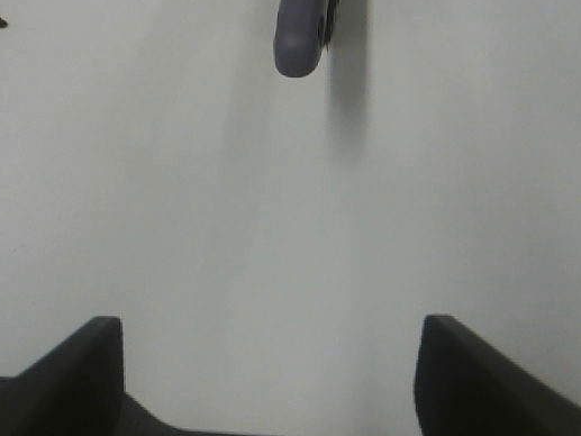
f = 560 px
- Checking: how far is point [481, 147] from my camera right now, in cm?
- 42.9 centimetres or so.
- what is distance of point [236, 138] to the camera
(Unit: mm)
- It's 434 millimetres away.
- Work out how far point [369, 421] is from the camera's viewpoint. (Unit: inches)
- Somewhere near 13.7 inches.
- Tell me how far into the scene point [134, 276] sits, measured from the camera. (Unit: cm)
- The depth is 38.7 centimetres.
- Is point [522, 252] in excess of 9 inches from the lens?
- Yes.
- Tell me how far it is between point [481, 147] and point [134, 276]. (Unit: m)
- That's roughly 0.272 metres.
